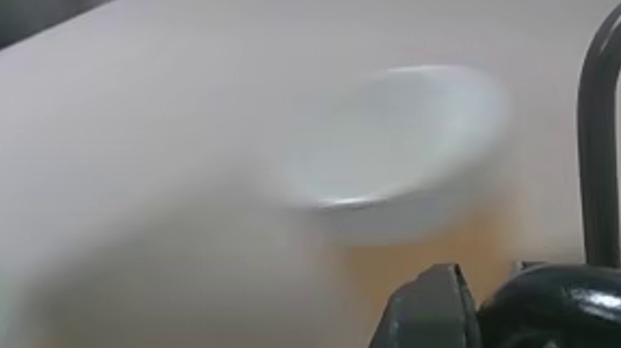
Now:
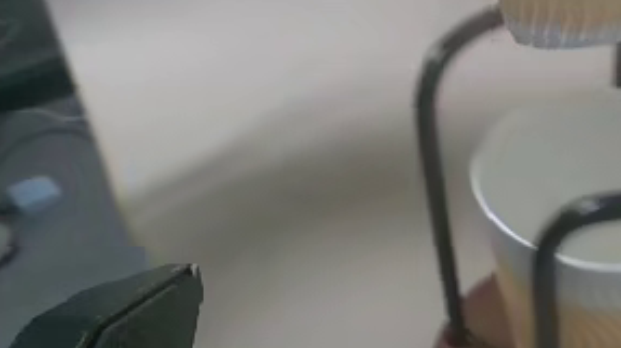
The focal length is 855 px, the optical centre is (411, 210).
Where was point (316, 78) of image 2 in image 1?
out of view
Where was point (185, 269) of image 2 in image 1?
on the gripper
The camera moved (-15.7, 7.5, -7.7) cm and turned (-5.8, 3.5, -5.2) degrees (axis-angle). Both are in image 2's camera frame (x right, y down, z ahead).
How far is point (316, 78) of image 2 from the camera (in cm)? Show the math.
Match in image 1: out of view, so can't triangulate
Depth ≈ 44.2 cm
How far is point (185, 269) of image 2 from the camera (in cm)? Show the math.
Match in image 1: it moves with the camera, so can't triangulate
Depth ≈ 9.9 cm
